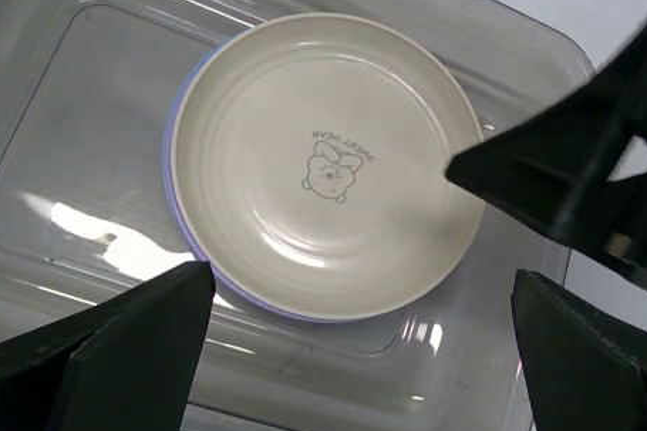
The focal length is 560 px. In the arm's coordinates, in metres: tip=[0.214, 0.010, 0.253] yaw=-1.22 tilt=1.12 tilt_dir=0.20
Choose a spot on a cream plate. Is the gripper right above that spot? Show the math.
Cream plate: at (316, 132)
Spot straight below the gripper: (284, 307)
Offset right in the picture ~ 0.016 m
Offset up in the picture ~ 0.108 m
Picture right, in the arm's axes = (cos(yaw), sin(yaw)) = (cos(-1.22), sin(-1.22)) = (0.344, -0.939)
Picture up, in the arm's axes = (-sin(yaw), cos(yaw)) = (0.939, 0.344)
Move = offset right * picture right + offset up * picture up = 0.016 * (0.344, -0.939) + 0.108 * (0.939, 0.344) = (0.107, 0.022) m
Goal = tip + move = (0.214, 0.010) + (0.107, 0.022) = (0.321, 0.032) m
Distance to move = sqrt(0.107**2 + 0.022**2) = 0.109 m
Lined up (within 0.02 m)? 0.109 >= 0.02, so no
